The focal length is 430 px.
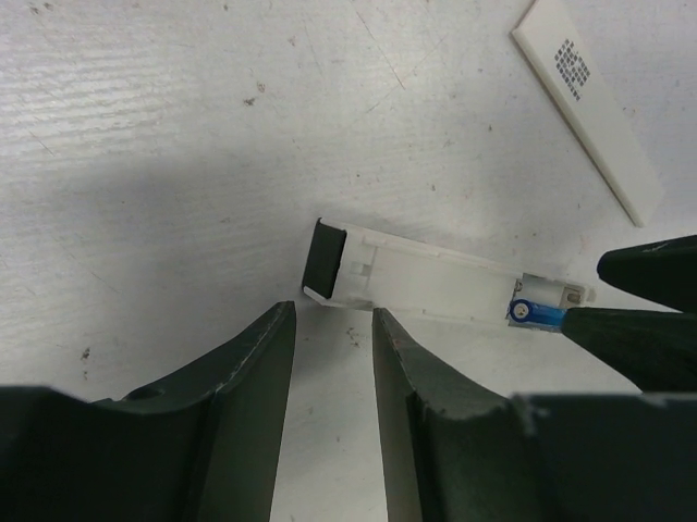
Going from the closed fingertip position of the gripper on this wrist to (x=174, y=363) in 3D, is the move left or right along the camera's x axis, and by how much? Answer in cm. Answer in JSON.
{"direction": "left", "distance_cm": 5.5}

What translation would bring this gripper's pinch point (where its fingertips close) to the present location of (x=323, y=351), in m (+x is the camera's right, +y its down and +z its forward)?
(-0.004, 0.018, 0.026)

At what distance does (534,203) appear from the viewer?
21.3 cm

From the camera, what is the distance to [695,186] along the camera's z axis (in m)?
0.278

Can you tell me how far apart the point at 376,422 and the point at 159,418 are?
163 mm

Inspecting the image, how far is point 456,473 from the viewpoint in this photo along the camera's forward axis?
0.045 meters

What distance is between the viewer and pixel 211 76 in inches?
5.34

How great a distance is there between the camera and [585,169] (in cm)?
22.5

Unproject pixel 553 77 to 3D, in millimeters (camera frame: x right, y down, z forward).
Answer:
(95, -86, 194)

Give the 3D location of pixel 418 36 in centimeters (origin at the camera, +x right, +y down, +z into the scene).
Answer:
(2.8, -9.0, 16.6)

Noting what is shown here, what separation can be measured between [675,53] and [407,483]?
29.4 cm

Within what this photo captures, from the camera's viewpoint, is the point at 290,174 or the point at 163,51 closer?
the point at 163,51

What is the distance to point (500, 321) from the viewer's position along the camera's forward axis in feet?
0.621

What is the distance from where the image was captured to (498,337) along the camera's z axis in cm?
22.2

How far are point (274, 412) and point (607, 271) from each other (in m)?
0.137

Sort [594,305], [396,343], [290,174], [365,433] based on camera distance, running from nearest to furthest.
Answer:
[396,343] < [290,174] < [365,433] < [594,305]

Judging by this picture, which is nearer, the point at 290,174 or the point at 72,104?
the point at 72,104

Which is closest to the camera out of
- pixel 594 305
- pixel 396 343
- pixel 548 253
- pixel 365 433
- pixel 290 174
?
pixel 396 343

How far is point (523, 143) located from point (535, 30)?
47 mm

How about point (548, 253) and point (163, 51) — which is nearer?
point (163, 51)

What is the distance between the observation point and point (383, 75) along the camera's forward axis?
162mm

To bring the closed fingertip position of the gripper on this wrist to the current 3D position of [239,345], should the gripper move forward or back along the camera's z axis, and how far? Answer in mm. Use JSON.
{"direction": "back", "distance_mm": 46}

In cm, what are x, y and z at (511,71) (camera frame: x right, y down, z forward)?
(7.4, -8.7, 19.0)

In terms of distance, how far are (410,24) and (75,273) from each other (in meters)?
0.147

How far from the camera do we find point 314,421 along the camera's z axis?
0.180 metres

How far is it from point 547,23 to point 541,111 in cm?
3.7

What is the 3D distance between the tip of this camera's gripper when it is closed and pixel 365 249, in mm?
26
